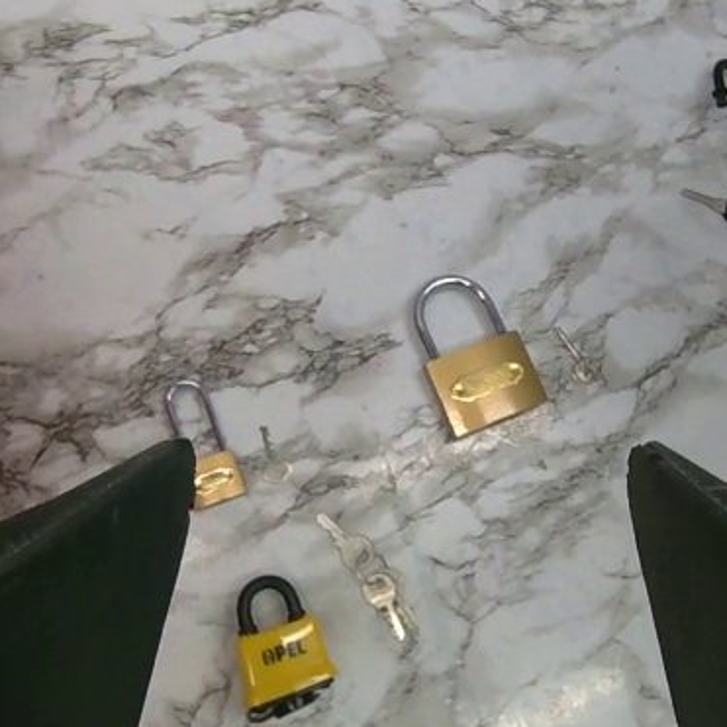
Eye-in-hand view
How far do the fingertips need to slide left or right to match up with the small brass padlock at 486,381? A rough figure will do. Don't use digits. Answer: Right three centimetres
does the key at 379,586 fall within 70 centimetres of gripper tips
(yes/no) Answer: Yes
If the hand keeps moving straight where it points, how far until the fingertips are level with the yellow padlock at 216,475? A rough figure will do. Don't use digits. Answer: Fifteen centimetres
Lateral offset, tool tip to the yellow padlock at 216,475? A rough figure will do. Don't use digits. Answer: Left twelve centimetres
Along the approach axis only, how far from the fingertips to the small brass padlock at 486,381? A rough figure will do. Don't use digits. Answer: Twenty-two centimetres
